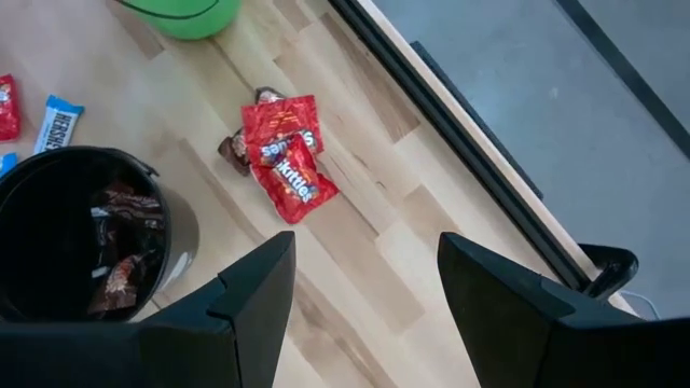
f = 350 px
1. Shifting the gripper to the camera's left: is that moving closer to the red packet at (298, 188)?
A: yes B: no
A
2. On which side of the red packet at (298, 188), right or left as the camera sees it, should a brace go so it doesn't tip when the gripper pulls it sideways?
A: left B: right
B
